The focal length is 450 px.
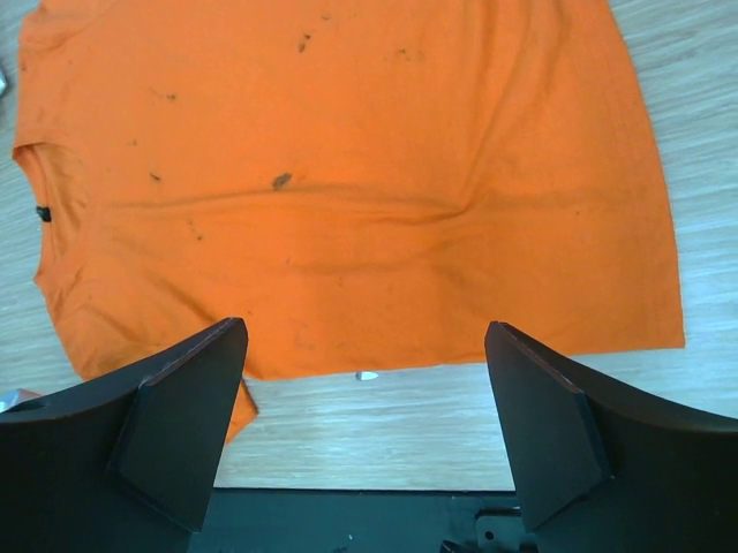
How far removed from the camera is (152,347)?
450mm

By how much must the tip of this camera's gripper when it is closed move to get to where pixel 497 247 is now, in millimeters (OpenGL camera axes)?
(93, 39, -173)

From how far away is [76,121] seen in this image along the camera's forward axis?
0.486 m

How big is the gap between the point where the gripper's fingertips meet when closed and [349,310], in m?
0.220

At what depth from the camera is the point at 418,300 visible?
1.137 feet

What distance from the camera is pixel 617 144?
292 mm

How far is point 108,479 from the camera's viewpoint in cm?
7.3

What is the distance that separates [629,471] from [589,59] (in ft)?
1.008

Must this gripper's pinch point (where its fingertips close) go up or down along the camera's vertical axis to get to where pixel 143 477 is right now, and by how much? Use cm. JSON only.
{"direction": "down", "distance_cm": 2.0}

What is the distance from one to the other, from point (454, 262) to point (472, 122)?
102 millimetres

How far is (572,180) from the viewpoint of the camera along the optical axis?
0.302 metres

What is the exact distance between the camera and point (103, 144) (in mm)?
473

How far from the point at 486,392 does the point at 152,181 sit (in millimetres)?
370

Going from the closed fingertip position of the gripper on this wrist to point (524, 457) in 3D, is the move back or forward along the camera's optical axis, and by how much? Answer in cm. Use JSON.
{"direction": "back", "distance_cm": 3.8}

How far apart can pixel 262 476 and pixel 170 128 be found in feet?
1.124

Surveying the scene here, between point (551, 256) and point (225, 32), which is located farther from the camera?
point (225, 32)

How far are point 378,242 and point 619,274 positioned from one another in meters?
0.171

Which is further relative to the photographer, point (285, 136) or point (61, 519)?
point (285, 136)

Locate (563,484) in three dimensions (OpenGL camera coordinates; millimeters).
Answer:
(38, -42, -89)

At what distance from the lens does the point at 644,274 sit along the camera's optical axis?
0.289m

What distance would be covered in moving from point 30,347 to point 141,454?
579 mm

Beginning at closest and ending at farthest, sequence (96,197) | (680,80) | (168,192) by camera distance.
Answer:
(680,80), (168,192), (96,197)

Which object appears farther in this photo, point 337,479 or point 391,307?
point 337,479

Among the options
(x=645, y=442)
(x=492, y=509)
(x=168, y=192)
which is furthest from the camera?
(x=168, y=192)

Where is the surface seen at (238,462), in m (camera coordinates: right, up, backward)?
(-0.124, -0.175, -0.421)

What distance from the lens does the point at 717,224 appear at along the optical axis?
0.275 m

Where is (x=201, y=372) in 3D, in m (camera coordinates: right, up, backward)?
(-0.042, -0.024, -0.111)
